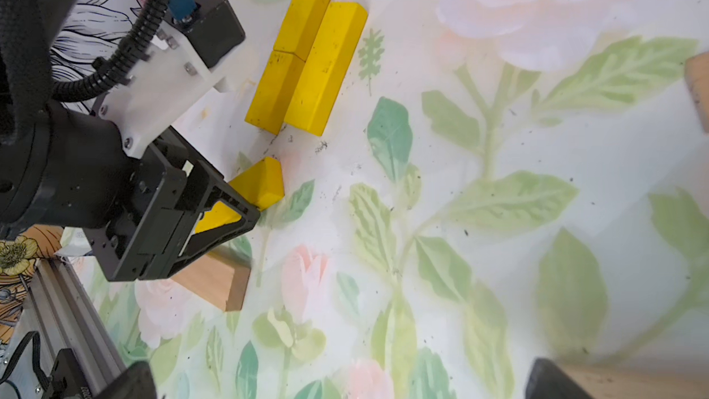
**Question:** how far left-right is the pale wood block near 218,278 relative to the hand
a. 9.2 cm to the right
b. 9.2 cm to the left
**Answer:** b

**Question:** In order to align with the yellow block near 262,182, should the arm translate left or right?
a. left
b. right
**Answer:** a

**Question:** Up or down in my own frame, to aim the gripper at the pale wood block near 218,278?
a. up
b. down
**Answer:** b

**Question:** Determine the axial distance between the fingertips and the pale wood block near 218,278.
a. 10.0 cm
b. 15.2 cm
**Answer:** b

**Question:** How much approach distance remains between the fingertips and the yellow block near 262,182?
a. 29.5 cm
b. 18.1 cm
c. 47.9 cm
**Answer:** b

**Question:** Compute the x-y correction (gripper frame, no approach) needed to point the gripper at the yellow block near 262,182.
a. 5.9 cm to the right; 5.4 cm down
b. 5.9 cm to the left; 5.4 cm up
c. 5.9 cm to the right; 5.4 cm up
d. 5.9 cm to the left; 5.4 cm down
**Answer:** d

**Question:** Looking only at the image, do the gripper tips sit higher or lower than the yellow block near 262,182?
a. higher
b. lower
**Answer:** b

